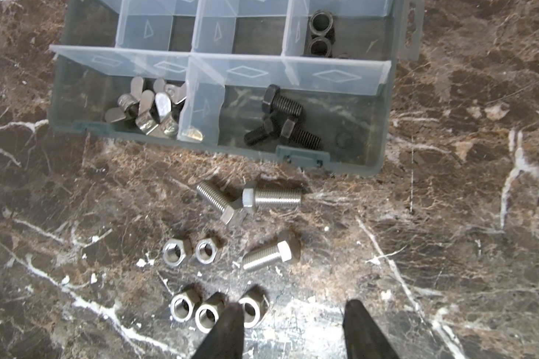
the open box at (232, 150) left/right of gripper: left
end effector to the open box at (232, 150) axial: 109 millimeters
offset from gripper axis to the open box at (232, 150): left 47 millimeters, then up 20 millimeters
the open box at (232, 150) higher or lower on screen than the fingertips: higher
